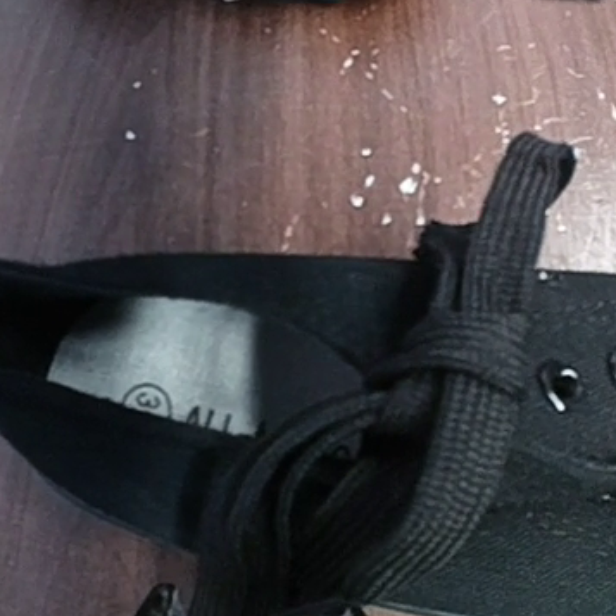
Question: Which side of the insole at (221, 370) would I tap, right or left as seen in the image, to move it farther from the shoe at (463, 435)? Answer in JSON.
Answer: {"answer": "right"}

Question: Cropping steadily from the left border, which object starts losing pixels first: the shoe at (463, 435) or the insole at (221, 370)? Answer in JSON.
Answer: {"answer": "the insole"}

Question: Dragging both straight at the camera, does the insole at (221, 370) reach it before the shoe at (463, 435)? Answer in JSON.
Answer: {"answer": "no"}

